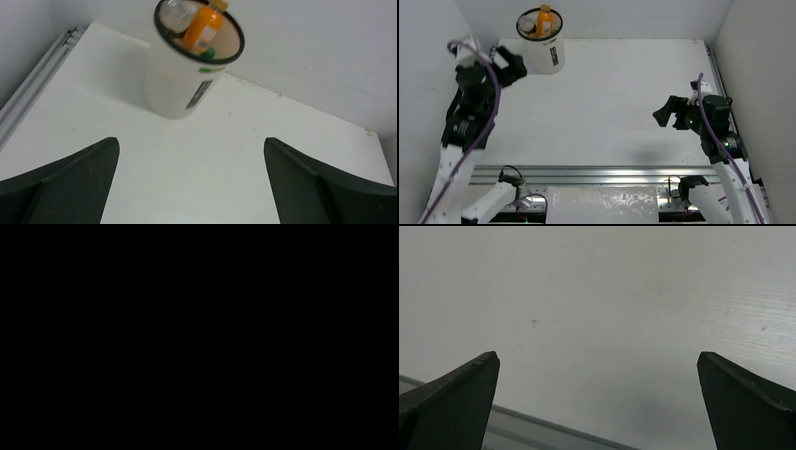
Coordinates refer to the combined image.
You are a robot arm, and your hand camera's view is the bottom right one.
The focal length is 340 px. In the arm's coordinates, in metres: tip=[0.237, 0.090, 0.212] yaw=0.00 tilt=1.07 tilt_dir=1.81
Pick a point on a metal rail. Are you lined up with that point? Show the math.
Metal rail: pixel (580, 440)
Where the gripper would land, going straight down: (686, 363)
Offset right in the image ≈ -0.125 m
Offset up in the image ≈ -0.086 m
Image right, in the arm's axes = (cos(yaw), sin(yaw)) = (cos(0.00), sin(0.00)) = (1.000, 0.000)
Image up, in the arm's axes = (-sin(yaw), cos(yaw)) = (0.000, 1.000)
Move = offset right · image right + offset up · image up = -0.125 · (1.000, 0.000) + (-0.086) · (0.000, 1.000) = (-0.125, -0.086) m
Target = tip + move = (0.237, 0.090) + (-0.125, -0.086) = (0.112, 0.004) m
Length of the move = √((-0.125)² + (-0.086)²) = 0.152 m
Lined up (within 0.02 m)? 0.152 ≥ 0.02, so no
